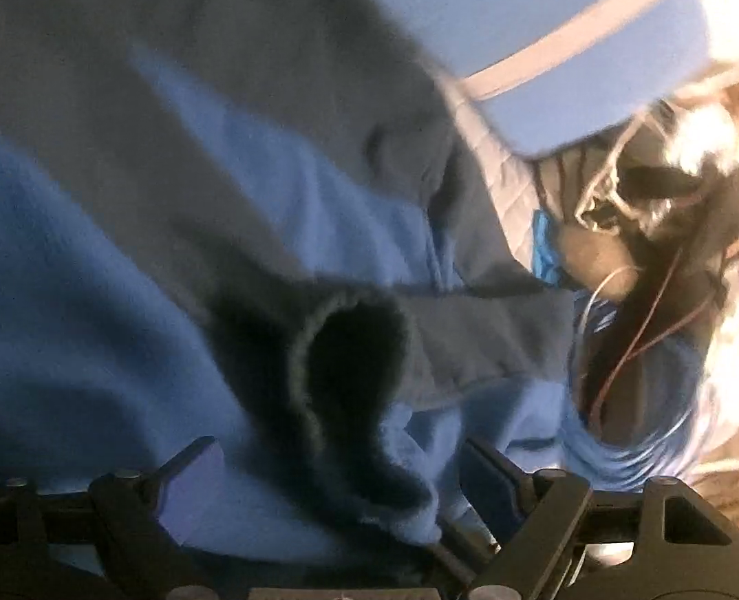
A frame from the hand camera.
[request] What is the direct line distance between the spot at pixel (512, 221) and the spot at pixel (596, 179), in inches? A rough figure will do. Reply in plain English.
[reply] The straight-line distance between the spot at pixel (512, 221) and the spot at pixel (596, 179) is 6 in.
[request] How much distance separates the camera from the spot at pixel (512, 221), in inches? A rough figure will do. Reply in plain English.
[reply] The spot at pixel (512, 221) lies at roughly 24 in from the camera.
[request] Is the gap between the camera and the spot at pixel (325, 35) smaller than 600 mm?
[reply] yes
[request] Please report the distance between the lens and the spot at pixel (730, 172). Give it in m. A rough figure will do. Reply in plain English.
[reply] The spot at pixel (730, 172) appears at a camera distance of 0.65 m.
